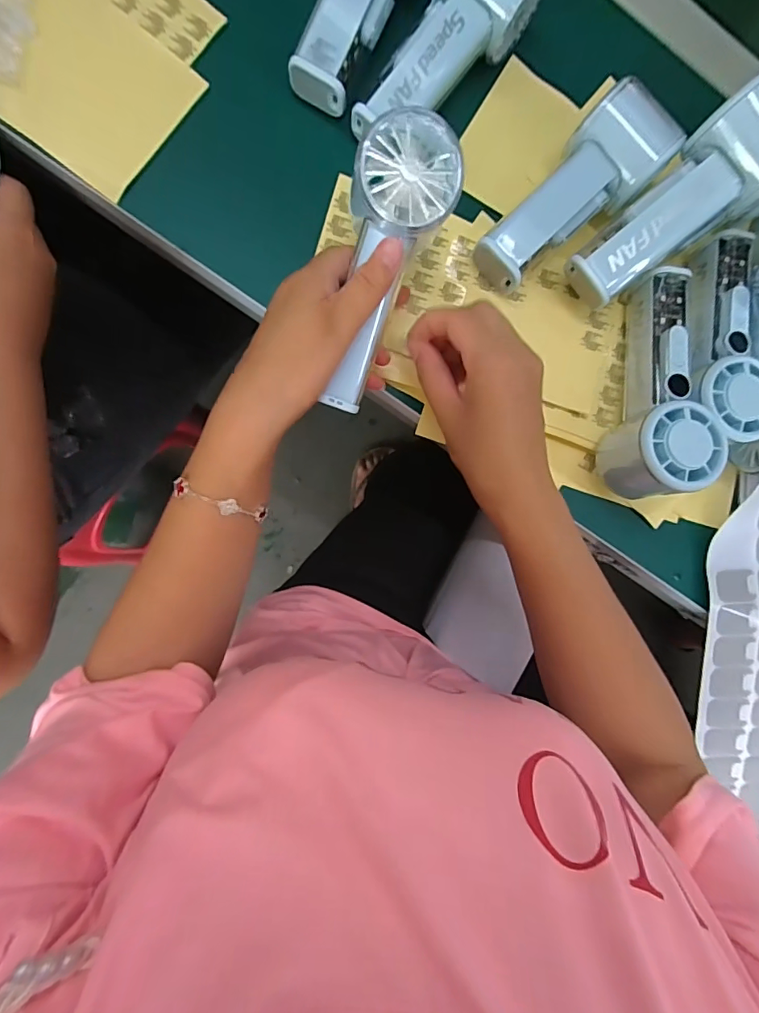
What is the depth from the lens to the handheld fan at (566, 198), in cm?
31.8
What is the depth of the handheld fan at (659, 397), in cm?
32.8
